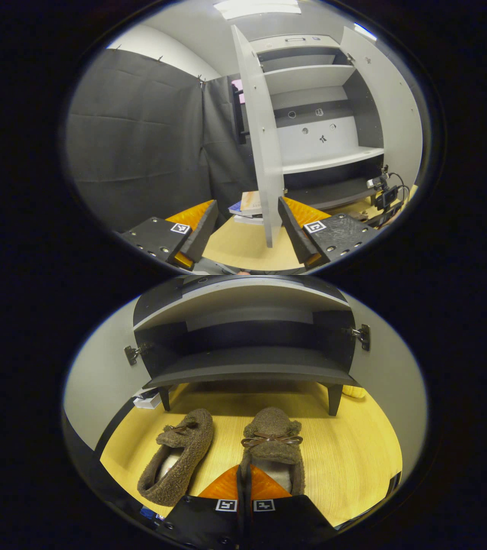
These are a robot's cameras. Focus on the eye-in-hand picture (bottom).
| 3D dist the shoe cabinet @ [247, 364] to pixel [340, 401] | 306 millimetres |
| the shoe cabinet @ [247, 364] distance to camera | 200 millimetres |
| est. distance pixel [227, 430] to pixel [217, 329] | 416 millimetres |
